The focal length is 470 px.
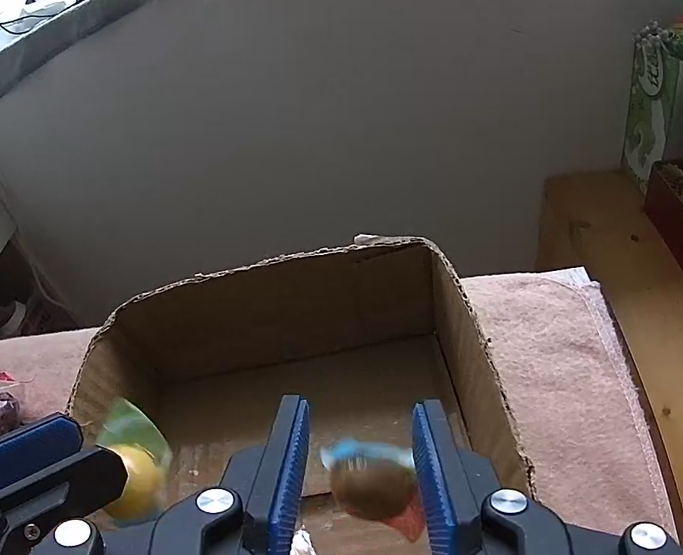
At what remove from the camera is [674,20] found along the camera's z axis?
18.00 inches

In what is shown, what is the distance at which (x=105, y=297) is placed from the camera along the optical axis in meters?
0.902

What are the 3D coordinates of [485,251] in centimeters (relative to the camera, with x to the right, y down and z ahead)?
(25.9, -4.8, 82.7)

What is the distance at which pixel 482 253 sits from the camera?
2.723 feet

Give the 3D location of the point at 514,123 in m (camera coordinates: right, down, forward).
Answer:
(0.256, -0.232, 0.647)

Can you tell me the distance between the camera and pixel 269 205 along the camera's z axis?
749 mm

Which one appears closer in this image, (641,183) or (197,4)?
(197,4)

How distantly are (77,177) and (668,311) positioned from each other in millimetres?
897

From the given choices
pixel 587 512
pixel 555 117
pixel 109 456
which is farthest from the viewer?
pixel 555 117

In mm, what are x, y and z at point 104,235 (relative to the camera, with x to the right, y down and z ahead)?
(-433, -79, 786)

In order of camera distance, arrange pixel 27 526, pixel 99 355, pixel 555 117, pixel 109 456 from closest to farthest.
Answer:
pixel 27 526 < pixel 109 456 < pixel 99 355 < pixel 555 117

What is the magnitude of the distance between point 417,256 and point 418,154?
52.2 centimetres

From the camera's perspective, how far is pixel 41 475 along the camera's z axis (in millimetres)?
107

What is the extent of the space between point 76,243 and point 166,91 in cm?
37.8

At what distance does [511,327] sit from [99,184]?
70.7cm

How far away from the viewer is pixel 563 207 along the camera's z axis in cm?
65.9

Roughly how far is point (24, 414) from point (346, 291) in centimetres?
24.1

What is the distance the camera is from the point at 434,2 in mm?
523

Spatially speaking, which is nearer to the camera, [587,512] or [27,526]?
[27,526]

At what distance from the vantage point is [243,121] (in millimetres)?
642

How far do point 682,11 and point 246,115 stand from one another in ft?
2.223

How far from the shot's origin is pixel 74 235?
0.784 meters

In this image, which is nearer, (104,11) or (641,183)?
(104,11)
